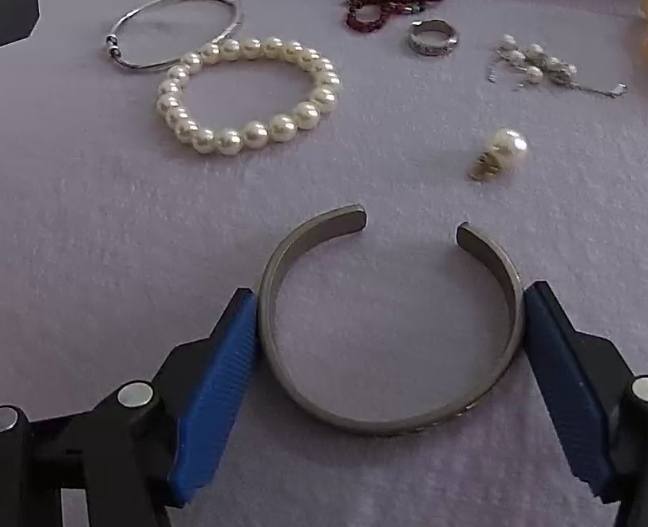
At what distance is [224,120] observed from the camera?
177 mm

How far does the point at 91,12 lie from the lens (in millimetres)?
248

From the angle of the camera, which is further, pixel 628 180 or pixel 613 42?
pixel 613 42

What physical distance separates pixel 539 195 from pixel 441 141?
38 millimetres

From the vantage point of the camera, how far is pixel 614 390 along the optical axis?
7.1 centimetres

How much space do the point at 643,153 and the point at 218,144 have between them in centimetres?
15.1

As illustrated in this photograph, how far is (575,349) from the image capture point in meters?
0.083

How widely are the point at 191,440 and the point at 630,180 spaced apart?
149 mm

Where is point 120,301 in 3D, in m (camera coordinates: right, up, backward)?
(-0.062, -0.013, -0.142)

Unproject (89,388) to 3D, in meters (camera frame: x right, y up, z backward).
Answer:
(-0.067, -0.038, -0.128)

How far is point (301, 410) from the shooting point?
119 millimetres

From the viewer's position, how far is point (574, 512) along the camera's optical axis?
0.312 ft

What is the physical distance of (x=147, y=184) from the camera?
0.165m

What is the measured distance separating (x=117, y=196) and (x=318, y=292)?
0.083 meters

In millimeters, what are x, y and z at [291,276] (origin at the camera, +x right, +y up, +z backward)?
(-9, -4, -139)

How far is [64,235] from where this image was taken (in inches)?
6.22

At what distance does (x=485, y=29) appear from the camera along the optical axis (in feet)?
0.624

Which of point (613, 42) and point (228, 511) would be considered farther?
point (613, 42)

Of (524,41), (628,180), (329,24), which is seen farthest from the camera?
(329,24)

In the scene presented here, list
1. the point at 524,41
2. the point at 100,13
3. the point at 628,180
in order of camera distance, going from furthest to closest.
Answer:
the point at 100,13
the point at 524,41
the point at 628,180

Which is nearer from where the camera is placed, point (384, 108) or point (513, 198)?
point (513, 198)

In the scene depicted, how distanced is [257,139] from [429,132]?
0.194 ft

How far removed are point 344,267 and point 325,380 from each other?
33 millimetres
